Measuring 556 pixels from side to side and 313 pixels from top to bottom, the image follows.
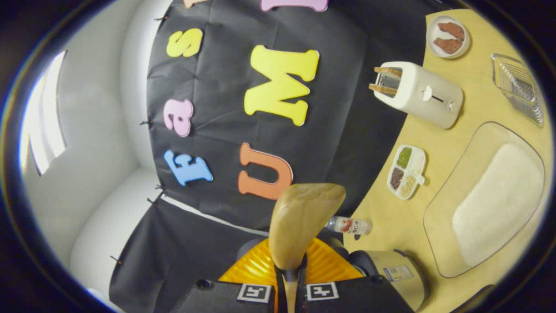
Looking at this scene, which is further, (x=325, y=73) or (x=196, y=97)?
(x=196, y=97)

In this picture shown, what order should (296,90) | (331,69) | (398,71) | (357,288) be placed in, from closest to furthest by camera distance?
(357,288) → (398,71) → (331,69) → (296,90)

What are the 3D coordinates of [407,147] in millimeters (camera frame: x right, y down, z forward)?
(413, -37, 464)

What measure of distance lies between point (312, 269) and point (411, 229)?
429 millimetres

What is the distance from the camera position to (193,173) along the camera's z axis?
0.96 m

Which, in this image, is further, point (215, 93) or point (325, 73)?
point (215, 93)

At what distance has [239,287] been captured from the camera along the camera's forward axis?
0.06m

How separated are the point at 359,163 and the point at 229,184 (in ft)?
2.13

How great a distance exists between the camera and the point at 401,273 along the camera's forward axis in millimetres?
179

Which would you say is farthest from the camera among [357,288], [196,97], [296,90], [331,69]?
[196,97]

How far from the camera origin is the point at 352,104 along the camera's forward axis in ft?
2.05

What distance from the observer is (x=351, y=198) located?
0.78 metres

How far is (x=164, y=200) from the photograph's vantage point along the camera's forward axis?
1015 mm

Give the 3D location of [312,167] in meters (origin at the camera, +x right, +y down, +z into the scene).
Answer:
(0.155, 0.053, 0.781)

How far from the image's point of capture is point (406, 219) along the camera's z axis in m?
0.37

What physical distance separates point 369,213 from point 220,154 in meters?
0.75

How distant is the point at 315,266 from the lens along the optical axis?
87 millimetres

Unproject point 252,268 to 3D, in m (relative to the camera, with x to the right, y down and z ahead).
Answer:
(-0.016, 0.075, 0.086)

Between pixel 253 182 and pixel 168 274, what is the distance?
105.9 cm

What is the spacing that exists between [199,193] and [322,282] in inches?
41.51

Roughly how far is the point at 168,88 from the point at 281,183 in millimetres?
889

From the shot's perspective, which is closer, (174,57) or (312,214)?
(312,214)

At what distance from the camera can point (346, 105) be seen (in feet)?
2.08
